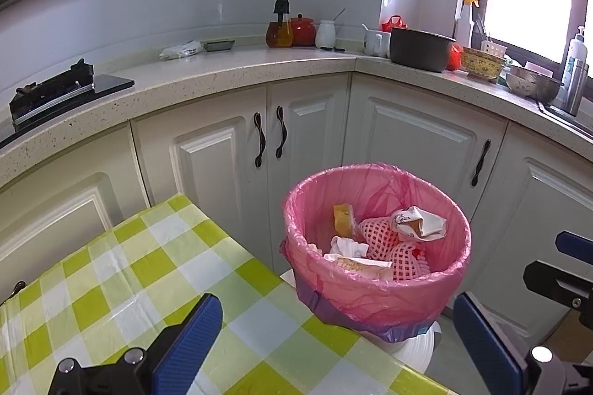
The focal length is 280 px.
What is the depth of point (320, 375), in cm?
24.7
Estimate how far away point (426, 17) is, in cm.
96.6
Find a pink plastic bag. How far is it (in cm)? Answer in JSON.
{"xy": [396, 312], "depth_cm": 28.7}
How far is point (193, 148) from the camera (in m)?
0.468
